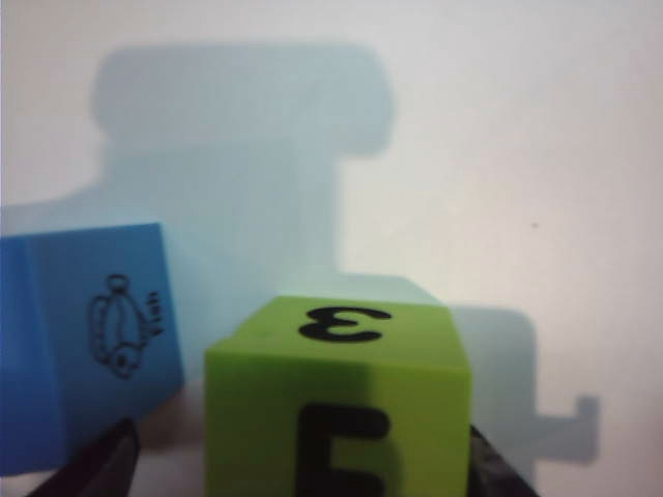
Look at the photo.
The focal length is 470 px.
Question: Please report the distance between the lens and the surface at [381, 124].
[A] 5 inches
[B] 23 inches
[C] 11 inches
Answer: A

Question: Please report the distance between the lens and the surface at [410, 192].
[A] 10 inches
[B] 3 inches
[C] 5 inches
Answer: C

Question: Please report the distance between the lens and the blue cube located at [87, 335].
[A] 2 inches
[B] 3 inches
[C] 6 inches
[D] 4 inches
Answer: D

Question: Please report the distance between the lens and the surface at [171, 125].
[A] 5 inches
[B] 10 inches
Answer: A

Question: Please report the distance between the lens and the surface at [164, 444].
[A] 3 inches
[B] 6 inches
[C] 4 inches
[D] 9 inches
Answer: B

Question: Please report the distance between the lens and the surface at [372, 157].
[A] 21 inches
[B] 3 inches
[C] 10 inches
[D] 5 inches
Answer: D

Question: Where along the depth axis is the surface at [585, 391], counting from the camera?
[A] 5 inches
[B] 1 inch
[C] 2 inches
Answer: A

